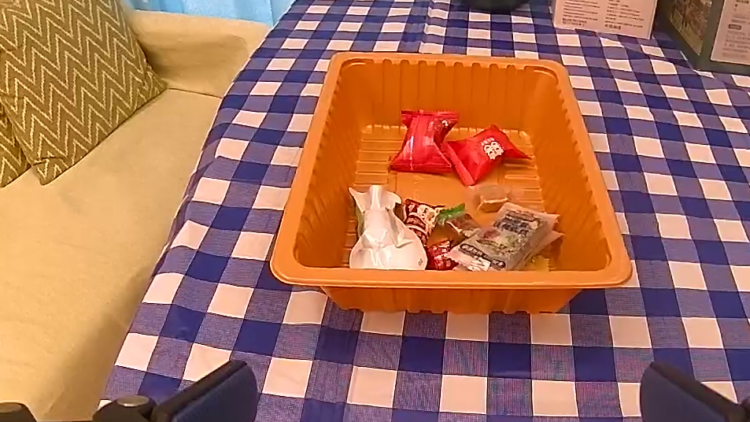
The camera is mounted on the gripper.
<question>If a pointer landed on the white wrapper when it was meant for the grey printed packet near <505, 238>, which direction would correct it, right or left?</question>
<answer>right</answer>
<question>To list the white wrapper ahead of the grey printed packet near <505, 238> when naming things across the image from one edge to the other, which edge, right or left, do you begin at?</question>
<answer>left</answer>
